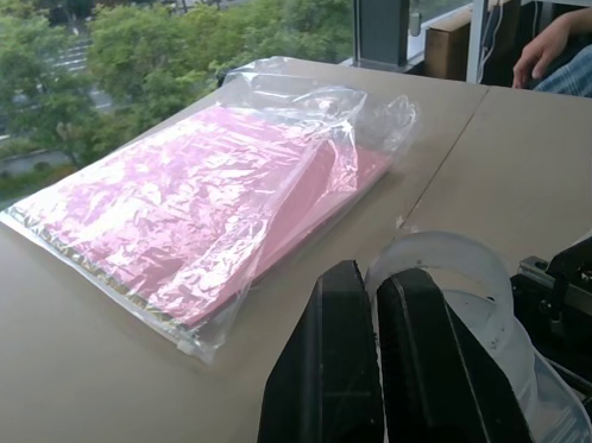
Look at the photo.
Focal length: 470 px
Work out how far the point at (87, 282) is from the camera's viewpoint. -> It's 39.4 centimetres away.
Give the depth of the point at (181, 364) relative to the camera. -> About 31.9 centimetres from the camera.
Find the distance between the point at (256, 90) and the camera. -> Around 61.7 centimetres.
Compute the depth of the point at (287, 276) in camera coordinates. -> 38.0 centimetres.
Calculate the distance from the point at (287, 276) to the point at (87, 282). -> It comes to 16.4 centimetres.
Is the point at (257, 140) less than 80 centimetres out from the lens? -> yes
